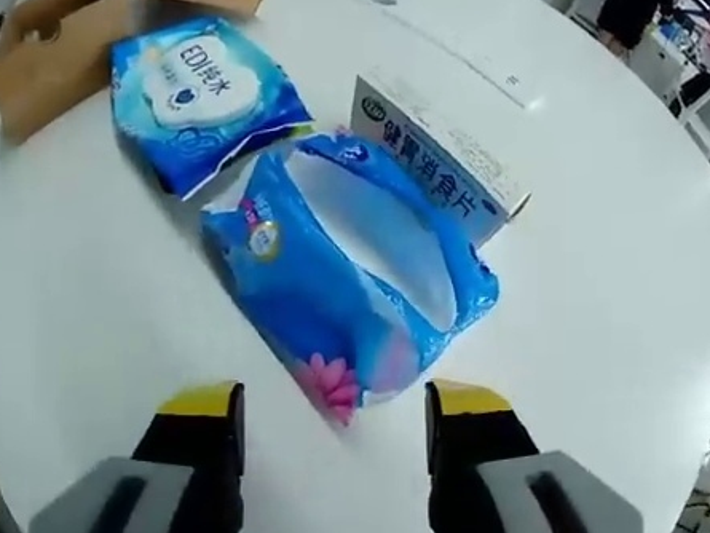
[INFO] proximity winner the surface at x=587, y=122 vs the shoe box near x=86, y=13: The shoe box near x=86, y=13.
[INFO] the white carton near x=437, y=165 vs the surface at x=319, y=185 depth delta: 0.023 metres.
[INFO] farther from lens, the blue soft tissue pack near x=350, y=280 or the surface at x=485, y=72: The surface at x=485, y=72.
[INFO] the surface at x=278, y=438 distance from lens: 0.149 metres.
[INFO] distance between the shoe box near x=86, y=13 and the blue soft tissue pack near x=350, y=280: 0.308 metres.
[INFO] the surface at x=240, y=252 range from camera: 0.146 metres.
